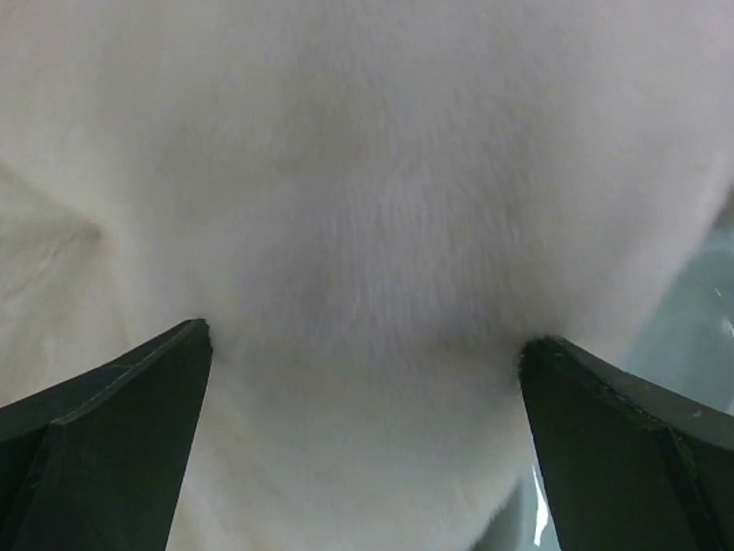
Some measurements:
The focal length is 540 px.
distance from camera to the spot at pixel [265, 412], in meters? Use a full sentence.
The range from the camera to the spot at pixel [265, 412] is 0.14 m.
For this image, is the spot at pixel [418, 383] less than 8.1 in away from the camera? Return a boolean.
True
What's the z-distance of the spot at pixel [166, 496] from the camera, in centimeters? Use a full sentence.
The camera is separated from the spot at pixel [166, 496] by 12 cm.
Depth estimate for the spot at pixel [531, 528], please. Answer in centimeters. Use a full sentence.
From the viewpoint of this photo, the spot at pixel [531, 528] is 20 cm away.
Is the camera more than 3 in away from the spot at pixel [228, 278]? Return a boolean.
True
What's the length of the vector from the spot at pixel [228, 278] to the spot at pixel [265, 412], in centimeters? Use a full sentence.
The real-world distance between the spot at pixel [228, 278] and the spot at pixel [265, 412] is approximately 4 cm.
